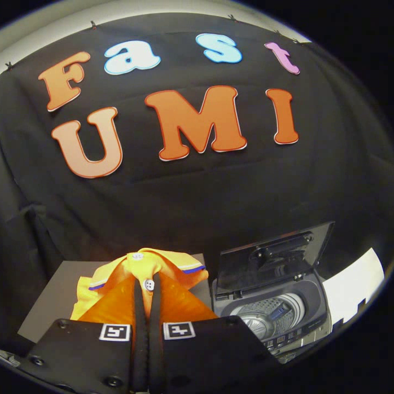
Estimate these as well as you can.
**Question:** Tell me how far it is between the point at (140,228) and the point at (118,235). Answer in centimeters.
**Answer:** Somewhere around 13.2 centimetres.

**Question:** Please tell me the depth of the point at (57,206) as seen from the camera. Answer in centimeters.
**Answer:** 66.4 centimetres from the camera.

**Question:** distance the point at (72,105) and the point at (57,206)
Answer in centimeters.
**Answer:** It's about 56.8 centimetres.

**Question:** In three-dimensional space, how far apart are the point at (285,128) and the point at (245,162)? Answer in centimeters.
**Answer:** approx 30.9 centimetres

